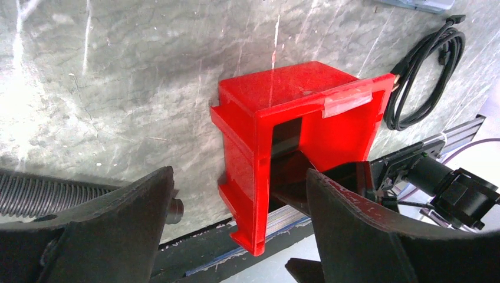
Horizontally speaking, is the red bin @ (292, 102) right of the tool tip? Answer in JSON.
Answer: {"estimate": true}
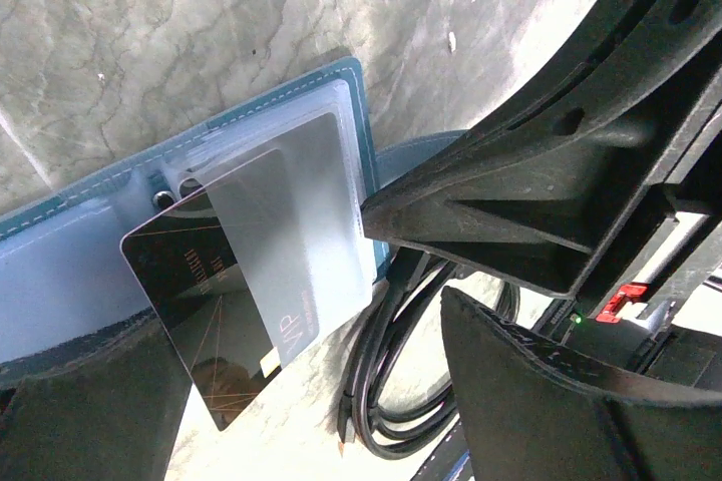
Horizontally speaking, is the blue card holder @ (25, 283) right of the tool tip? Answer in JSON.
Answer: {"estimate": false}
